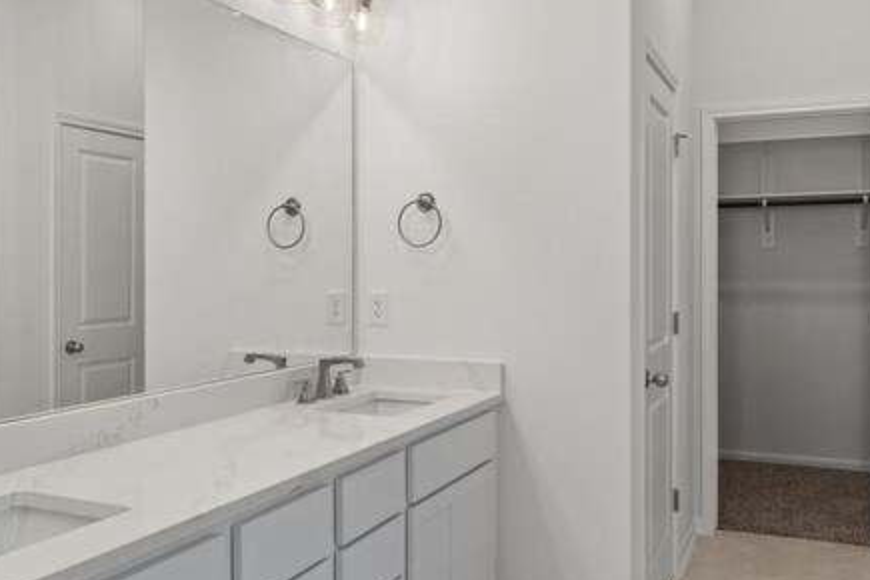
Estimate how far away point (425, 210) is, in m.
2.93
